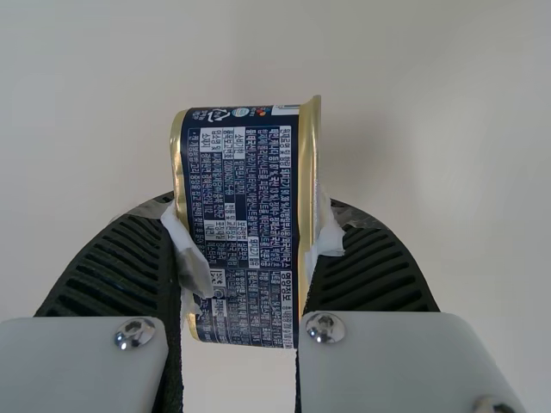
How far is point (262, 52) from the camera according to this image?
16.7 cm

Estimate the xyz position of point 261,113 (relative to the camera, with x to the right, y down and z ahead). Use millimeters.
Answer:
(-4, -27, 97)

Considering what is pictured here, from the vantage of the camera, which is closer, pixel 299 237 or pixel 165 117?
pixel 299 237

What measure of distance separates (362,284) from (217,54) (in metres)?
0.137

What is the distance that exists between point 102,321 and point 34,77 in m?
0.163

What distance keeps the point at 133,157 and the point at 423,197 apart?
16.6cm

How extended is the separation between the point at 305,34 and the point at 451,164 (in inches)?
4.23

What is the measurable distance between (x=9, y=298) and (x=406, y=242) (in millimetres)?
256

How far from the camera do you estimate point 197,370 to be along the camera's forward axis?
9.50 inches

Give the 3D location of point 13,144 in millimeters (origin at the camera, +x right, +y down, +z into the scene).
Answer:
(-142, -33, 180)

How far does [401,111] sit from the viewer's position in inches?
7.05

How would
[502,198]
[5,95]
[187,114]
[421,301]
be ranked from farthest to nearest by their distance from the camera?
[502,198], [5,95], [187,114], [421,301]

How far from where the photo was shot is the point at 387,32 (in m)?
0.165

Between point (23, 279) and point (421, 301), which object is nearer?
point (421, 301)

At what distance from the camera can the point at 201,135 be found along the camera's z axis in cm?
9.8

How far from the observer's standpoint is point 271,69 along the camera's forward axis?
0.558ft

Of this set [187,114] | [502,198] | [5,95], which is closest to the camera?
[187,114]

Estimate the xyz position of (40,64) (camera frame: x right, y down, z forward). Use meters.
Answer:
(-0.117, -0.070, 0.166)

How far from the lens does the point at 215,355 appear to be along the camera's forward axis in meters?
0.237

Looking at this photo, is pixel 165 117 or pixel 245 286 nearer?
pixel 245 286

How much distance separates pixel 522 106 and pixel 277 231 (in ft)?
0.540

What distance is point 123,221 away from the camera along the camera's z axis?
10.1 cm

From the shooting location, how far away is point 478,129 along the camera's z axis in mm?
183
